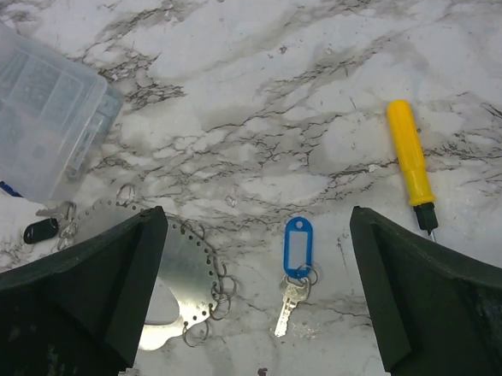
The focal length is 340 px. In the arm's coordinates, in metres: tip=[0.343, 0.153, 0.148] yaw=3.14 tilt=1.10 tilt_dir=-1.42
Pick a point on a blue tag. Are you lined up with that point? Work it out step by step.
Blue tag: pixel (297, 245)
Spot straight below the gripper: (309, 228)
Offset right in the image ≈ -0.010 m
Offset up in the image ≈ -0.014 m
Image right, in the arm's axes = (cos(yaw), sin(yaw)) = (cos(3.14), sin(3.14)) = (-1.000, 0.002)
Image up, in the arm's axes = (-sin(yaw), cos(yaw)) = (-0.002, -1.000)
Move = offset right × image right + offset up × image up = -0.010 × (-1.000, 0.002) + (-0.014) × (-0.002, -1.000) = (0.010, 0.014) m
Goal = tip + move = (0.343, 0.153) + (0.010, 0.014) = (0.353, 0.167) m
Length of the move = √(0.010² + 0.014²) = 0.017 m
Lined up (within 0.02 m)? 0.017 < 0.02, so yes
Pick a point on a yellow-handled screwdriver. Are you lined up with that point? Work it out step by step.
Yellow-handled screwdriver: pixel (410, 161)
Spot straight below the gripper: (309, 228)
Offset right in the image ≈ 0.079 m
Offset up in the image ≈ 0.045 m
Image right, in the arm's axes = (cos(yaw), sin(yaw)) = (cos(3.14), sin(3.14)) = (-1.000, 0.002)
Image up, in the arm's axes = (-sin(yaw), cos(yaw)) = (-0.002, -1.000)
Move = offset right × image right + offset up × image up = 0.079 × (-1.000, 0.002) + 0.045 × (-0.002, -1.000) = (-0.079, -0.045) m
Goal = tip + move = (0.343, 0.153) + (-0.079, -0.045) = (0.264, 0.108) m
Length of the move = √((-0.079)² + (-0.045)²) = 0.091 m
Lined up (within 0.02 m)? 0.091 ≥ 0.02, so no
